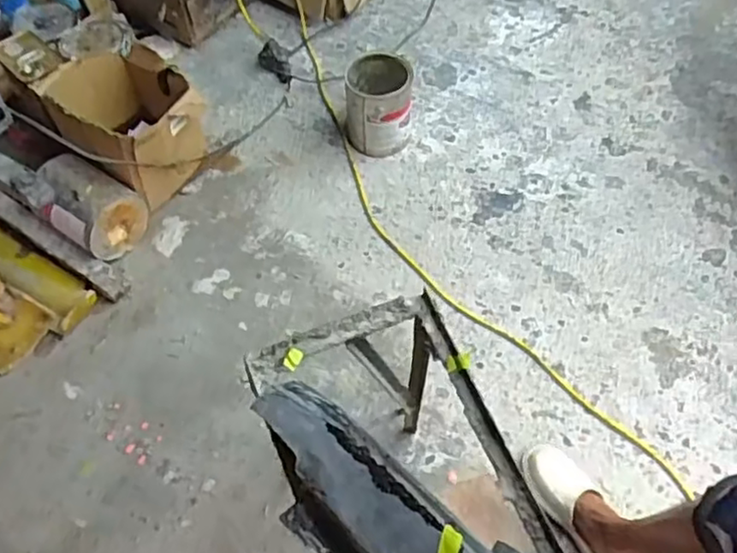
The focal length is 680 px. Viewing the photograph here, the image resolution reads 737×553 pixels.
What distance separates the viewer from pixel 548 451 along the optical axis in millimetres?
1318

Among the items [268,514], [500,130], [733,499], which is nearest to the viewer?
[733,499]

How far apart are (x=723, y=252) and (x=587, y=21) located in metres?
0.832

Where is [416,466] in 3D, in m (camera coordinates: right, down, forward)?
(0.096, 0.376, 1.346)

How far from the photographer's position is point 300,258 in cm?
162.2

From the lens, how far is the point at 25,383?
148.0 cm

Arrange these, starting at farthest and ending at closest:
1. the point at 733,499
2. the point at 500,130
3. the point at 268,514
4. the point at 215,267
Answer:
the point at 500,130 > the point at 215,267 > the point at 268,514 > the point at 733,499

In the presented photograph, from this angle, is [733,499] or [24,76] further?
[24,76]

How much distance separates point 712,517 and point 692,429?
2.097ft

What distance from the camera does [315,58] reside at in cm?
197.8

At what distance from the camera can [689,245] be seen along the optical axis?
1.570m

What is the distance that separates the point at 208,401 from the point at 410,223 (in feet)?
2.017

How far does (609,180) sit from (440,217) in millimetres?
438

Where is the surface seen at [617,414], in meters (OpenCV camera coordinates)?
(0.510, 0.282, 1.374)

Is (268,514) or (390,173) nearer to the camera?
(268,514)

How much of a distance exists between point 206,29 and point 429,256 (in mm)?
1028

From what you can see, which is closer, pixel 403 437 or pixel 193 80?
pixel 403 437

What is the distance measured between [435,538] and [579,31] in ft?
5.799

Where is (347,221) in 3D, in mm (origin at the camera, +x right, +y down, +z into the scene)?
(-50, -136, 1677)

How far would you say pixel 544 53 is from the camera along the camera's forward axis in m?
1.943

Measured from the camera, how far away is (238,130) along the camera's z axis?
1828 millimetres

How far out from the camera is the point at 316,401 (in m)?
0.774

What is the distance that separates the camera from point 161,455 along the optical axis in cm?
137.5
